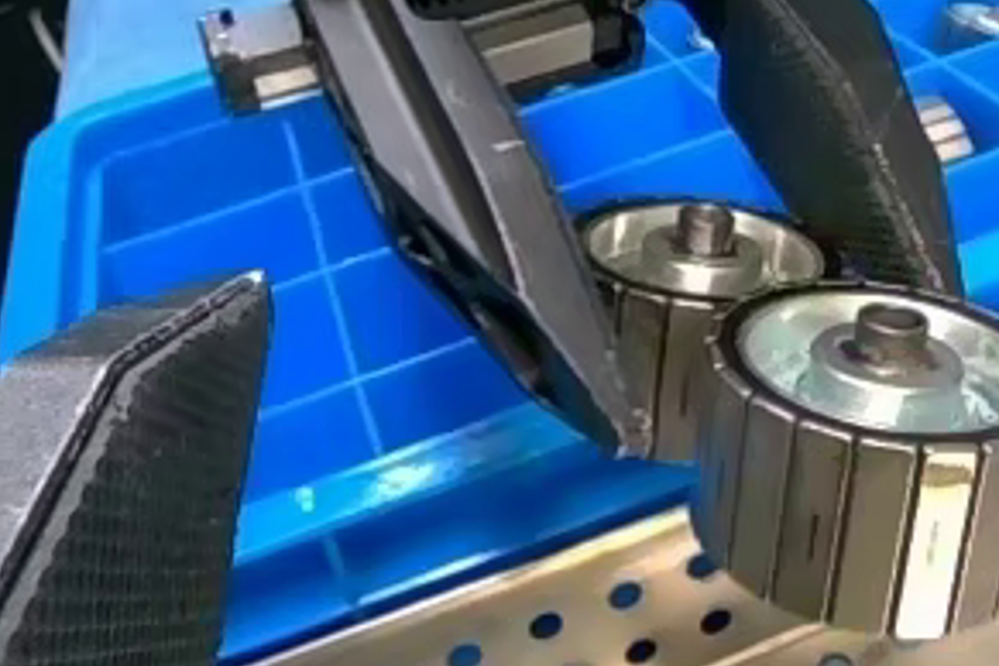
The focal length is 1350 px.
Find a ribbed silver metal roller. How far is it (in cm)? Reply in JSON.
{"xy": [883, 423], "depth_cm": 12.0}
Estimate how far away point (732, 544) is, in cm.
12.9
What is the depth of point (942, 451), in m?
0.115
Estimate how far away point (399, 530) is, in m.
0.221
